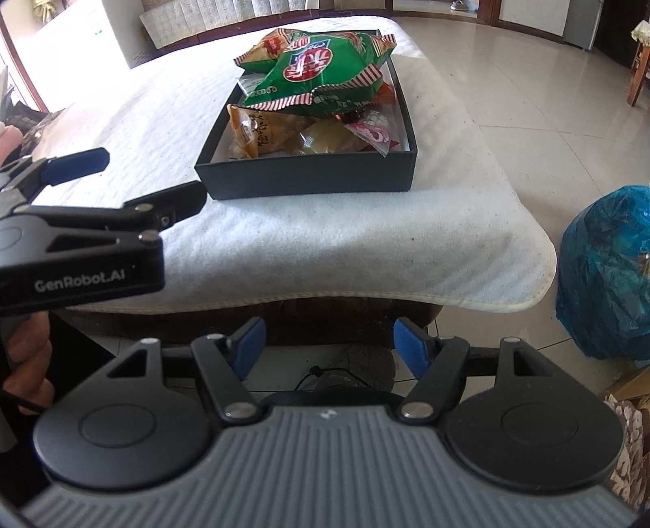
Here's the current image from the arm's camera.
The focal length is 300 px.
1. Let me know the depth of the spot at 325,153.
about 207mm
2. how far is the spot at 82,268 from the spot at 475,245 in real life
about 229mm
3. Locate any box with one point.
309,181
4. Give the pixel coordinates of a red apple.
not in this picture
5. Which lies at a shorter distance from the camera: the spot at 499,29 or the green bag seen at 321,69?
the green bag seen at 321,69
